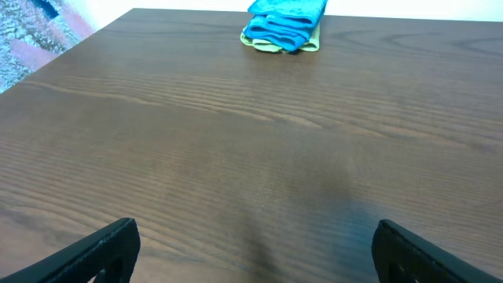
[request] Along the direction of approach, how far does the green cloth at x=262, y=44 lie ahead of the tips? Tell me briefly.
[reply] Approximately 15.5 inches.
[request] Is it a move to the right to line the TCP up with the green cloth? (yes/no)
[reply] Yes.
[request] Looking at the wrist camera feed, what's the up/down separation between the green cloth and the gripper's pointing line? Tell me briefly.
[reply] Moving 1.2 inches up aligns it.
